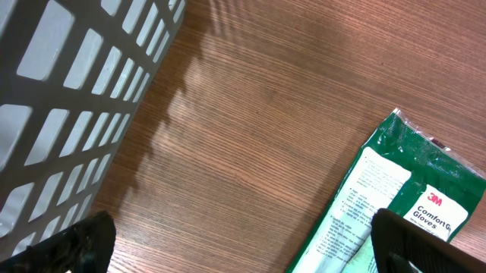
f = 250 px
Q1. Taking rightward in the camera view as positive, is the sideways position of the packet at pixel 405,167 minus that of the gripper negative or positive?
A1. positive

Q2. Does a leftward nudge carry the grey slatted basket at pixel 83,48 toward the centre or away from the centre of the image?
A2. away from the centre

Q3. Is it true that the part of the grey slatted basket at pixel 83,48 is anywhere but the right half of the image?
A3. yes

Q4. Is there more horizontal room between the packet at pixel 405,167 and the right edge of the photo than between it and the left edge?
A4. no

